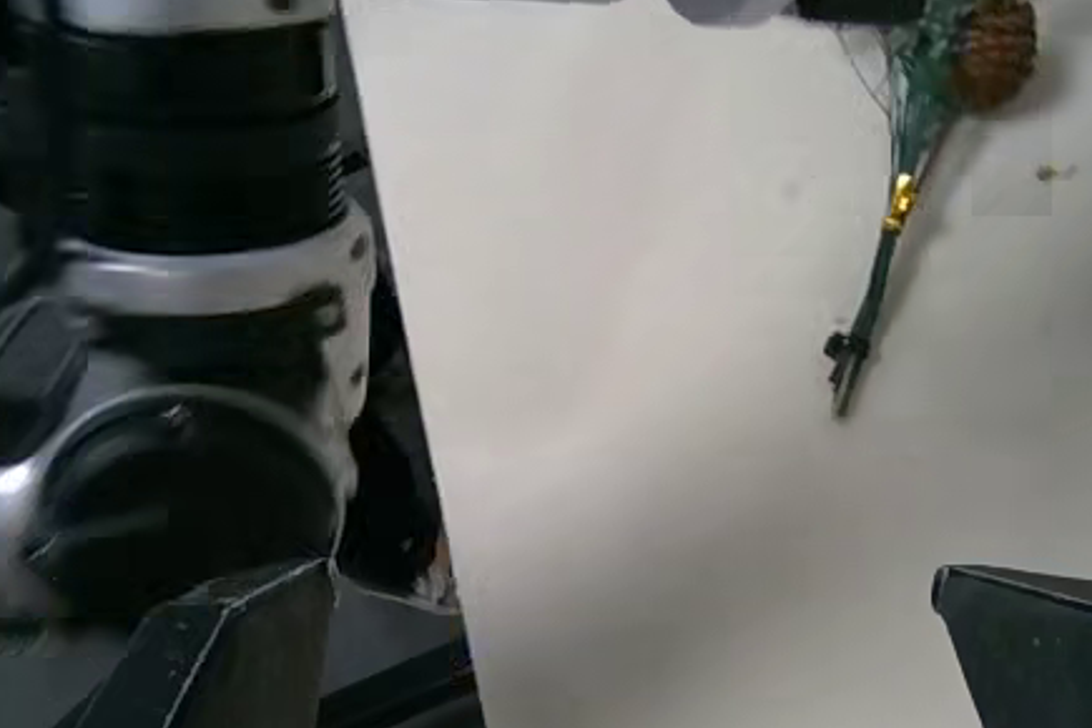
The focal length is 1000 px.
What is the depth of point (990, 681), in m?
0.096
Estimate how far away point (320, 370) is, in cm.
22.5
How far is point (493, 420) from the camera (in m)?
0.353
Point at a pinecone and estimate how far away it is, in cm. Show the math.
Position in the image: (997, 51)
Edges: (957, 52), (1035, 52)
Size in the image = 1035 - 957 = 78 px
True size ~ 2.6 cm
Depth = focal length * true size / size in the image = 1000 * 2.6 / 78 = 33.3 cm
